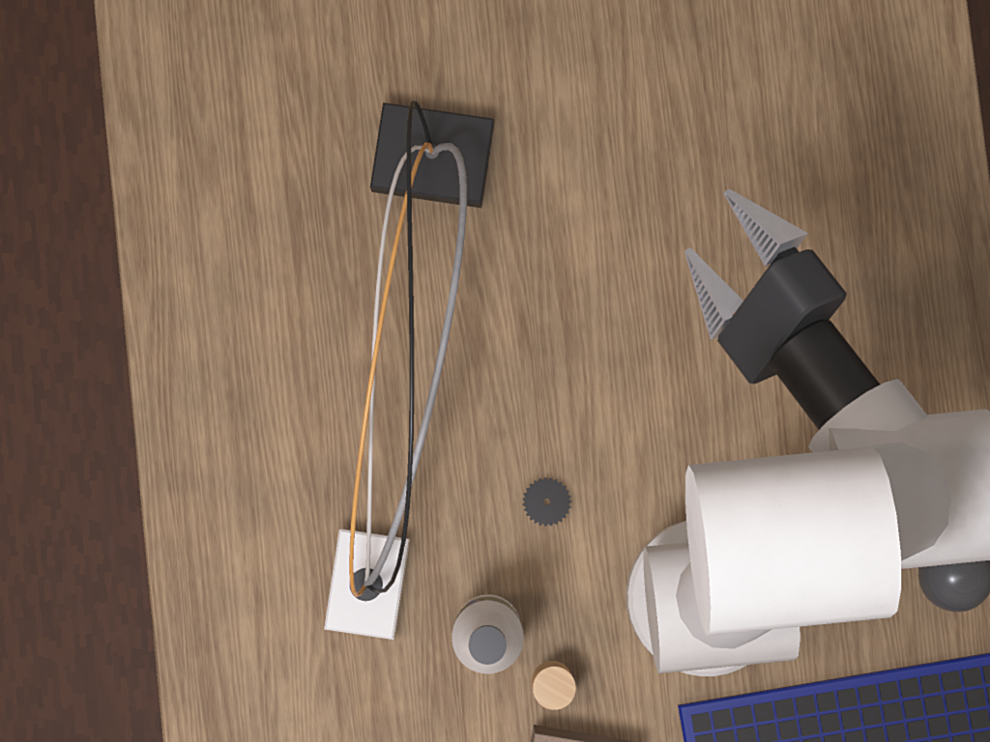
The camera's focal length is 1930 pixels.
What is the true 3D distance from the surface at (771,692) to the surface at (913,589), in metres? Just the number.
0.16
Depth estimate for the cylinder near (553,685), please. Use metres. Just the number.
1.68
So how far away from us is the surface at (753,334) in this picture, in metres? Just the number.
1.42
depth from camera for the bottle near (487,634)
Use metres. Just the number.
1.52
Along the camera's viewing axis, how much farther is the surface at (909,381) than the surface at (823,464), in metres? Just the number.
0.59
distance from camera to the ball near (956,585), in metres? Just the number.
1.69
